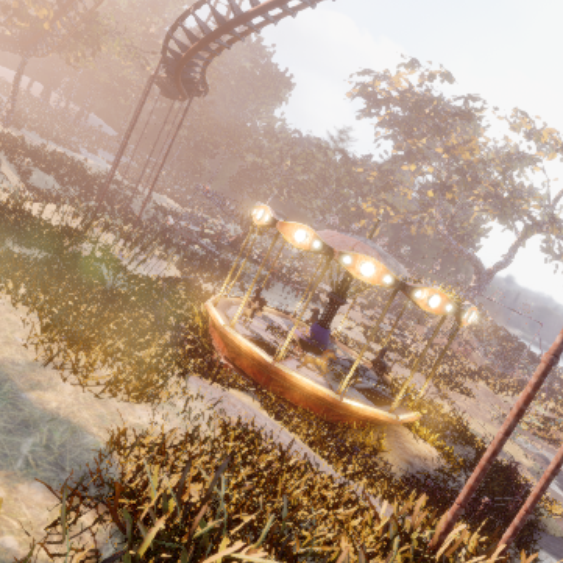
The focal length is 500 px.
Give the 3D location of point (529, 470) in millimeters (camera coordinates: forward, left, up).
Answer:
(23764, -10580, -8190)

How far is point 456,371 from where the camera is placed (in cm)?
3755

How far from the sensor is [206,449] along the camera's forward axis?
24.9 feet

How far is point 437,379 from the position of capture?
102ft

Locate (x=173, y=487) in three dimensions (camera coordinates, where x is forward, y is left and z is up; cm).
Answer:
(666, 148, -276)

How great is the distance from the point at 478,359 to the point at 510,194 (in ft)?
56.7

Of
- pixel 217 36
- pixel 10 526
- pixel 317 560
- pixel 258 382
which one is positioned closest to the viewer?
pixel 10 526

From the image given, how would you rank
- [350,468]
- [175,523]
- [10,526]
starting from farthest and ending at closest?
[350,468] > [175,523] > [10,526]

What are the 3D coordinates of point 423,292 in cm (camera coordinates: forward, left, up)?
(1383, -363, -27)

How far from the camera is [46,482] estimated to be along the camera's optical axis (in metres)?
5.66

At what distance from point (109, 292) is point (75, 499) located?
1222cm

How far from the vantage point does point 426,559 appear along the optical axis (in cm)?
821

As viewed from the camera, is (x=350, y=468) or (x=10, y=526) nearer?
(x=10, y=526)

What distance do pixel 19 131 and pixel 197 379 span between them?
130 feet

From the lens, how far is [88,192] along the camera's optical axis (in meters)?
32.8

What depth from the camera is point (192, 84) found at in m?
25.9

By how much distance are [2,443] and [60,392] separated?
66.7 inches

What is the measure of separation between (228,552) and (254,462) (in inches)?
132

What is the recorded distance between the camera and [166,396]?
9368 mm

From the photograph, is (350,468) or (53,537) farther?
(350,468)

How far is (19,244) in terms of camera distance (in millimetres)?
16050

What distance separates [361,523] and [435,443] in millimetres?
7602

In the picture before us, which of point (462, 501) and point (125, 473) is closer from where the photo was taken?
point (125, 473)
